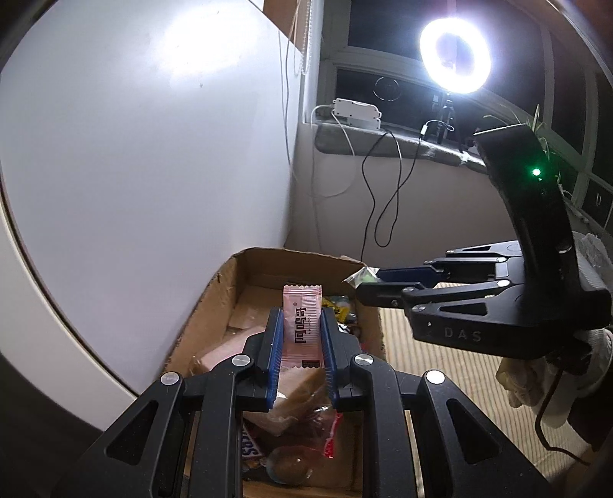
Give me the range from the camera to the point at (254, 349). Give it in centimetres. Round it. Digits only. 8
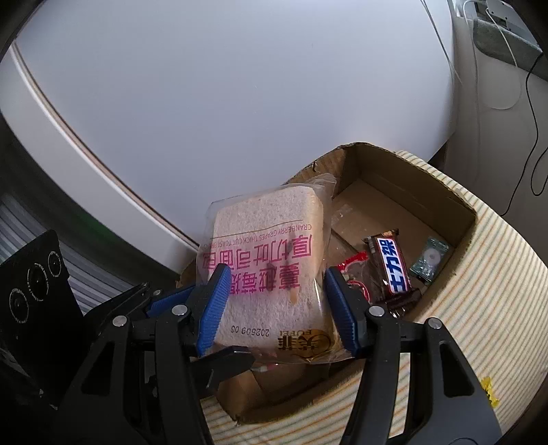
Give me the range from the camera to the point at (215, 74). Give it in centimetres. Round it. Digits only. 13
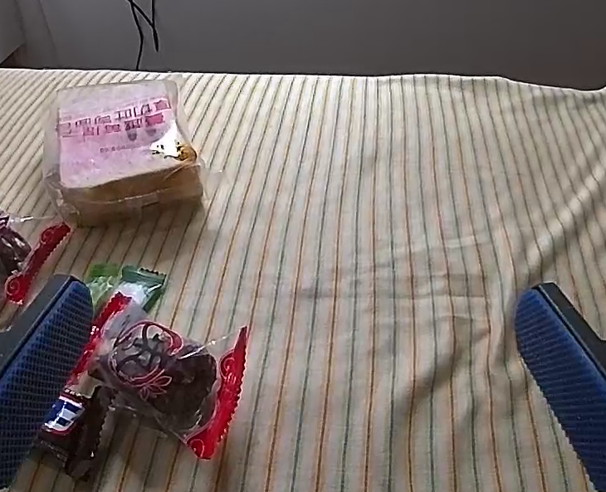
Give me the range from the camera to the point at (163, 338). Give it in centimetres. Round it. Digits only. 19
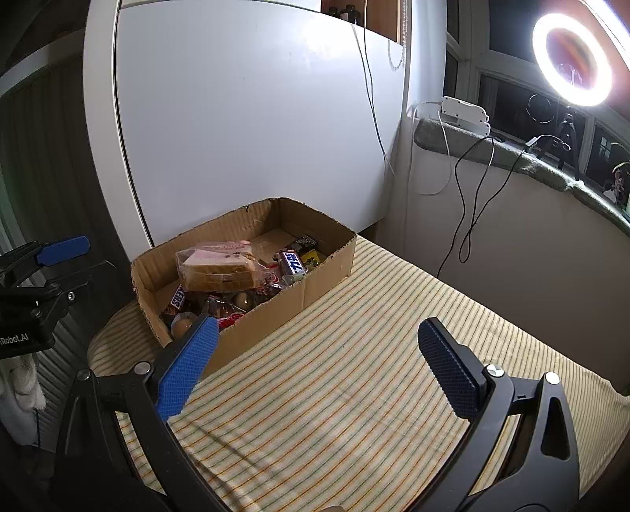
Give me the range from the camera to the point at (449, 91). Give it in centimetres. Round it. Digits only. 86
